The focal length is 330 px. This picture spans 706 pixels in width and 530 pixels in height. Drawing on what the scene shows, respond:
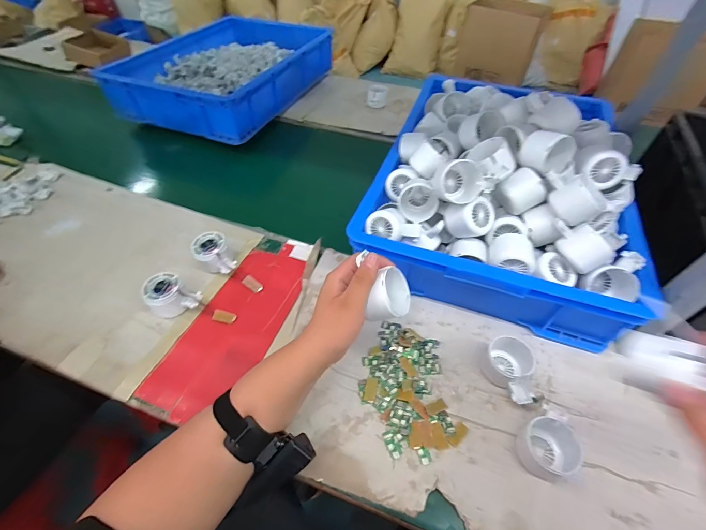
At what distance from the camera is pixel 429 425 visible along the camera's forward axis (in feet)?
1.409

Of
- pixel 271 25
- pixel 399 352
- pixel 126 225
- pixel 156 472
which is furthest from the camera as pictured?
pixel 271 25

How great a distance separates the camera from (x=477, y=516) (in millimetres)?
374

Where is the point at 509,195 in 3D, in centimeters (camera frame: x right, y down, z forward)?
(22.9, -10.1, 48.3)

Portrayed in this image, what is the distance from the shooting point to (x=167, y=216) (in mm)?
684

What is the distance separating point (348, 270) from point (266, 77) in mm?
707

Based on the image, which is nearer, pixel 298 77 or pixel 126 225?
pixel 126 225

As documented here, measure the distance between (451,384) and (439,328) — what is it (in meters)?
0.088

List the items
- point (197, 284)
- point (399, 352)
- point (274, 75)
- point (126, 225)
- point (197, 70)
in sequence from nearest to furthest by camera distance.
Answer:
point (399, 352) < point (197, 284) < point (126, 225) < point (274, 75) < point (197, 70)

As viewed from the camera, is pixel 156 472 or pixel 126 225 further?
pixel 126 225

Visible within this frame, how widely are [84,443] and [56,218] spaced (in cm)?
47.8

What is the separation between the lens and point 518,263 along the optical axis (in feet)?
1.468

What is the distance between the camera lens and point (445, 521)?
0.372 meters

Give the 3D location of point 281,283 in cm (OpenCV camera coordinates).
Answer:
(-12.5, 3.2, 58.1)

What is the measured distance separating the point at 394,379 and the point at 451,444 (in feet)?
0.342

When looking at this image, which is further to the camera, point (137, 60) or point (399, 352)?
point (137, 60)

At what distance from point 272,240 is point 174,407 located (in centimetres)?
31.8

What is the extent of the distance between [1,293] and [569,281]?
88.9cm

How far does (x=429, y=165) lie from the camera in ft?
1.806

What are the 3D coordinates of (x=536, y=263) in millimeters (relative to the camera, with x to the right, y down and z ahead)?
(253, -2, 457)

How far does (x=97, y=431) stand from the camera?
2.421 feet

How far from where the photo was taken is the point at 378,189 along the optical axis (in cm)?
55.8

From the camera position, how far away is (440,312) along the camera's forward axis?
543 millimetres
